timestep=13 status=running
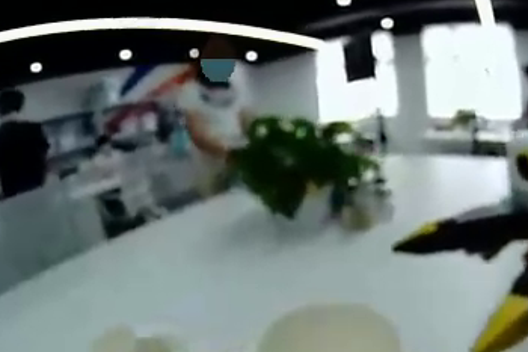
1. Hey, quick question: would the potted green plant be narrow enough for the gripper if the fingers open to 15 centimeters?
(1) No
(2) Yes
(1)
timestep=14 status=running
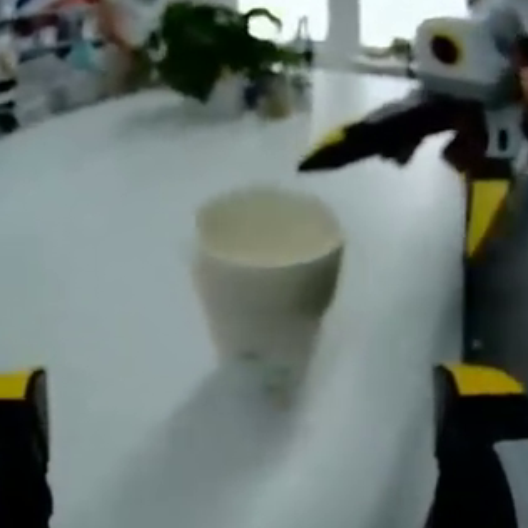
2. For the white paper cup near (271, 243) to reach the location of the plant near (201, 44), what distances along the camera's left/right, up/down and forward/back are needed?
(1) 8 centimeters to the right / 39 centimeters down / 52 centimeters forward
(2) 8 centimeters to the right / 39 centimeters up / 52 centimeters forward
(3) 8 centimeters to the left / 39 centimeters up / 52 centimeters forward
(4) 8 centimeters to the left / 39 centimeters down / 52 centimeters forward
(3)
